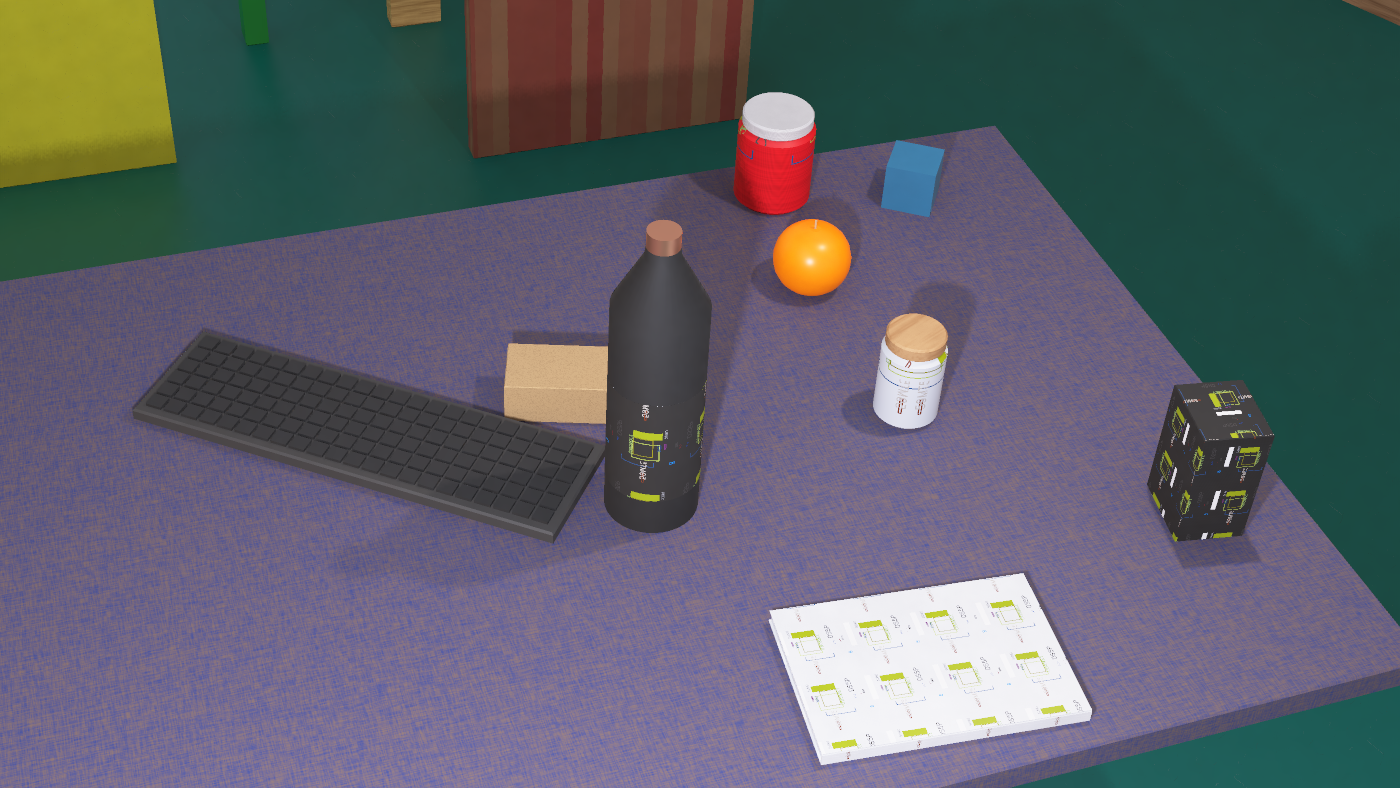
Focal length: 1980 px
I'd like the distance from the camera to point <1356, 617>. I need it in feet. Answer in a sentence.
=> The estimated depth of point <1356, 617> from the camera is 5.8 feet.
I want to know how far point <897, 700> is from the camera. I need it in feet. Answer in a sentence.
=> The z-distance from the camera to point <897, 700> is 5.5 feet.
How far off is the box at <1209, 460> from point <897, 700>? I need it in feet. Answer in a sentence.
=> In the real scene, point <897, 700> and the box at <1209, 460> are separated by 1.2 feet, point to point.
What's the camera depth reading for the keyboard at <374, 435>? I need it in feet. Answer in a sentence.
=> The range from the camera to the keyboard at <374, 435> is 6.1 feet.
